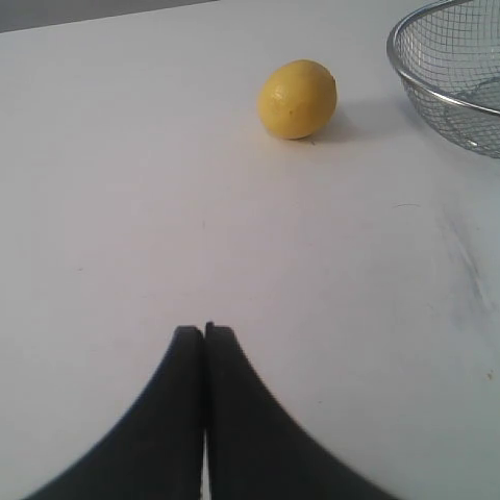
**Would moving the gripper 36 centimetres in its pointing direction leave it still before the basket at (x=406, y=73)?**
nope

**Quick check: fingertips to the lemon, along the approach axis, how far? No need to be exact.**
Around 28 centimetres forward.

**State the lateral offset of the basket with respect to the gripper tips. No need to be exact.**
Roughly 15 centimetres to the right.

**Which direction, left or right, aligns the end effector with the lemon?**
Right!

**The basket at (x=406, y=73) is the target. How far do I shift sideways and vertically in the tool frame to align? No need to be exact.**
Move 15 centimetres to the right and 5 centimetres up.

